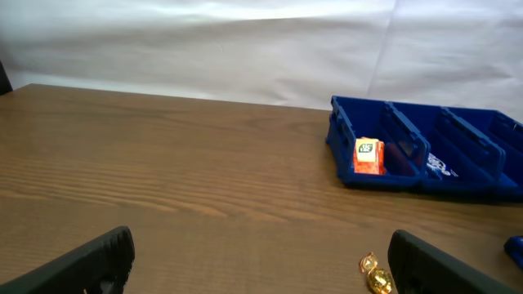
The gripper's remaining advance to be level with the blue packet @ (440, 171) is 29 cm.
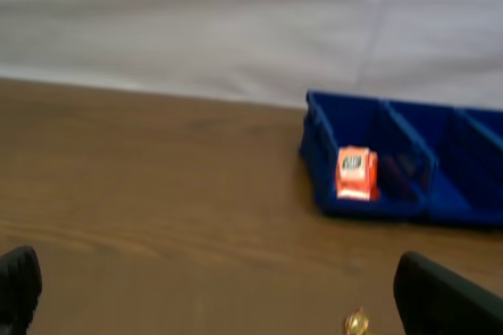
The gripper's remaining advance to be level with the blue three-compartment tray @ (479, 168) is 30 cm.
